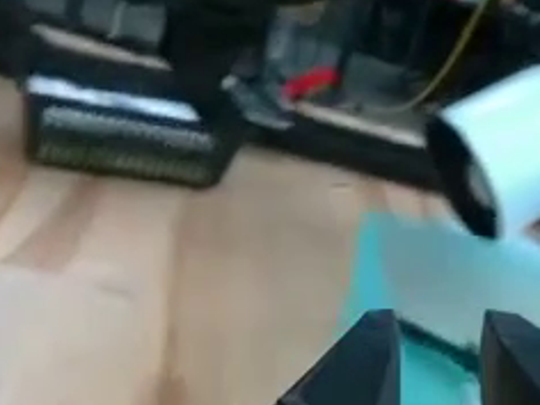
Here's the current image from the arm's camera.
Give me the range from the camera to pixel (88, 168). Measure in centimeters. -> Roughly 51.7 centimeters from the viewpoint.
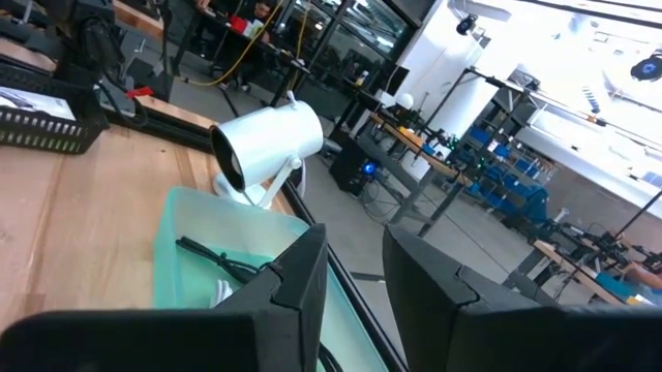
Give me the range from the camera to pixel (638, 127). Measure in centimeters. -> Roughly 421.0 centimeters from the viewpoint.
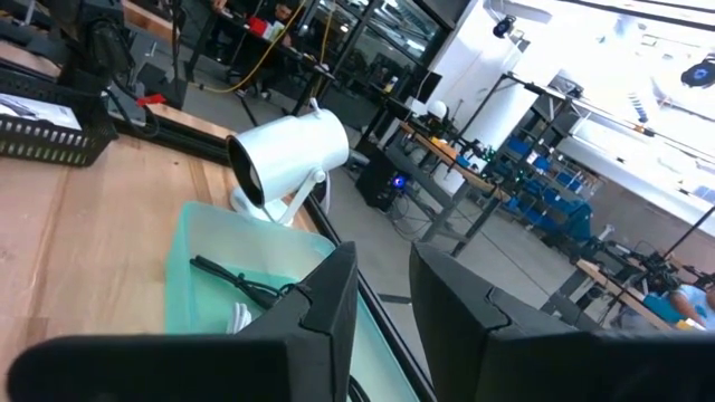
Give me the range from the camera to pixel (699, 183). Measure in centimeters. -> Roughly 420.0 centimeters from the viewpoint.
